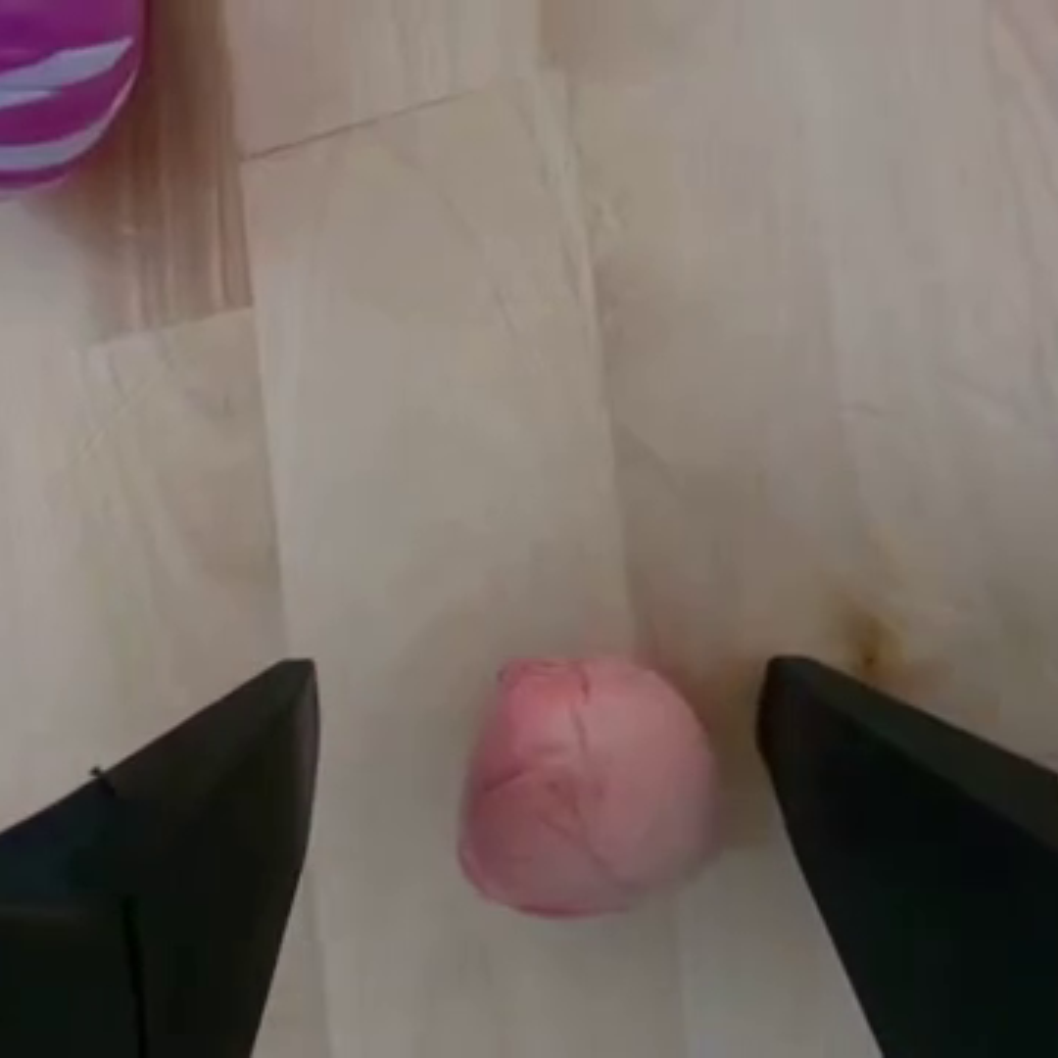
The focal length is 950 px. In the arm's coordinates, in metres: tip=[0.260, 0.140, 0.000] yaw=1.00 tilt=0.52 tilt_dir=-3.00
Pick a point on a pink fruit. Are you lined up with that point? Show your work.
Pink fruit: at (589, 786)
Spot straight below the gripper: (536, 694)
Error right in the image: about 0.009 m
Error up in the image: about -0.006 m
Image right, in the arm's axes = (cos(yaw), sin(yaw)) = (cos(1.00), sin(1.00)) = (0.540, 0.841)
Image up, in the arm's axes = (-sin(yaw), cos(yaw)) = (-0.841, 0.540)
Move = error right * image right + error up * image up = 0.009 * (0.540, 0.841) + (-0.006) * (-0.841, 0.540) = (0.010, 0.004) m
Goal = tip + move = (0.260, 0.140) + (0.010, 0.004) = (0.270, 0.144) m
Length of the move = sqrt(0.010^2 + 0.004^2) = 0.011 m
Lined up (within 0.02 m)? 0.011 < 0.02, so yes
